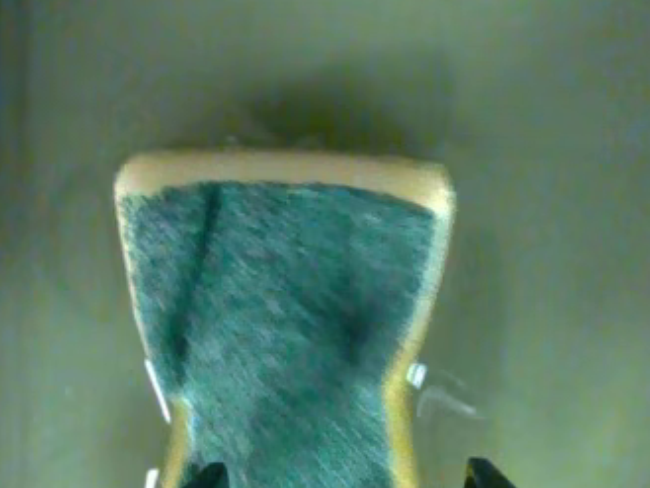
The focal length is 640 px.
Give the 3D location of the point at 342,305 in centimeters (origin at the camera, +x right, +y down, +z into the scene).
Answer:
(0.3, 1.0, 10.6)

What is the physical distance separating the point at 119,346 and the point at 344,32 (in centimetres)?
7.6

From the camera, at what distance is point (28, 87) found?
4.84 inches

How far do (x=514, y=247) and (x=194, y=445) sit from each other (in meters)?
0.07

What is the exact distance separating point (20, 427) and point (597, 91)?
134mm

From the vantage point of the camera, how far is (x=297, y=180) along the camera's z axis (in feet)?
0.34

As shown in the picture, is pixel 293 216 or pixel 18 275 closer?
pixel 293 216

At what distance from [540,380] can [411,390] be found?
0.085 feet

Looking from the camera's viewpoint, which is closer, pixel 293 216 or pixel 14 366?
pixel 293 216

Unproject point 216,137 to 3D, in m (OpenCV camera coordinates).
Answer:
(-0.020, -0.020, 0.122)

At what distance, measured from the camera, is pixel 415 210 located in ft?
0.33

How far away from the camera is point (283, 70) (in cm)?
11.9

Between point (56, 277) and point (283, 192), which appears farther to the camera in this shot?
point (56, 277)

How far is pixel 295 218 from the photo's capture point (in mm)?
104

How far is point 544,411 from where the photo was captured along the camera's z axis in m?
0.13

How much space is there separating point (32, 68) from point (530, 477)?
12.7 centimetres

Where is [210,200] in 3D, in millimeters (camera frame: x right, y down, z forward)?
(-18, -7, 105)

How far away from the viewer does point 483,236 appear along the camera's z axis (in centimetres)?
12.2

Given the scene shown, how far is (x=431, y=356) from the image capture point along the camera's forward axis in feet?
0.42

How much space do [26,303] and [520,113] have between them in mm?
104

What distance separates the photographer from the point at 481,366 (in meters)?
0.13
